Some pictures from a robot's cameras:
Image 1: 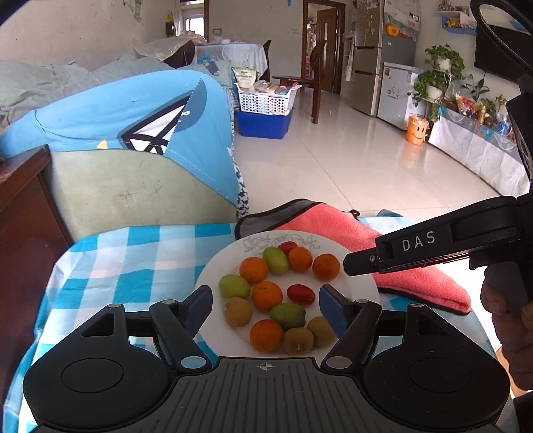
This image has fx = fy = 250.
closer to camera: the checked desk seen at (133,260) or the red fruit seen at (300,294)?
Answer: The red fruit.
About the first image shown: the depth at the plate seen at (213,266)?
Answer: 11.6 inches.
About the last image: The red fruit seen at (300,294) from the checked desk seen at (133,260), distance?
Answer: 9.5 inches.
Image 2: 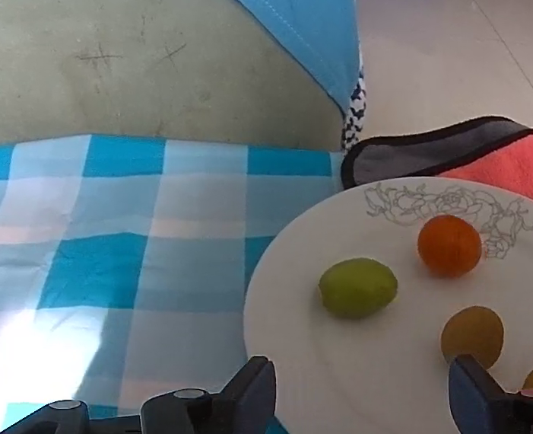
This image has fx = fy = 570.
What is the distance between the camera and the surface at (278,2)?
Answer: 12.9 inches.
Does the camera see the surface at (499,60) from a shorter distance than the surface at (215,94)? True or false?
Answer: False.
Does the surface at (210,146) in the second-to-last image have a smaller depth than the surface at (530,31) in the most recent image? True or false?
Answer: True.
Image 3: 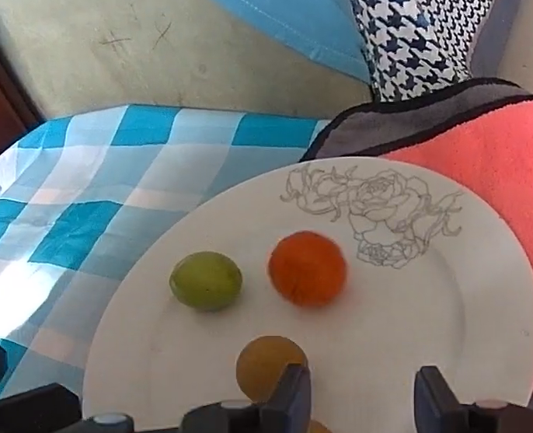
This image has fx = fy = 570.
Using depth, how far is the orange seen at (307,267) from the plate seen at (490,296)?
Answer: 3.1 inches.
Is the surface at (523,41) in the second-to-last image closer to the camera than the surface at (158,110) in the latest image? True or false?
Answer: False.
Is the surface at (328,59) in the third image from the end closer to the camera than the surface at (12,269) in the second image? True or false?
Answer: False.
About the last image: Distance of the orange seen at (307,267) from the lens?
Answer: 9.7 inches.
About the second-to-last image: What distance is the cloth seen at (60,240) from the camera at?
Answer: 12.8 inches.
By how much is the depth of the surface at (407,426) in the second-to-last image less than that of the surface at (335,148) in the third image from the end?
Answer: 55.1 inches.
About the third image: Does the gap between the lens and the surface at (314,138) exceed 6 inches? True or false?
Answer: True.
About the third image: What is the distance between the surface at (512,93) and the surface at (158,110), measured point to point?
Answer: 10.3 inches.
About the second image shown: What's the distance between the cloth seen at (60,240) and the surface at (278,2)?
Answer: 7.5 inches.
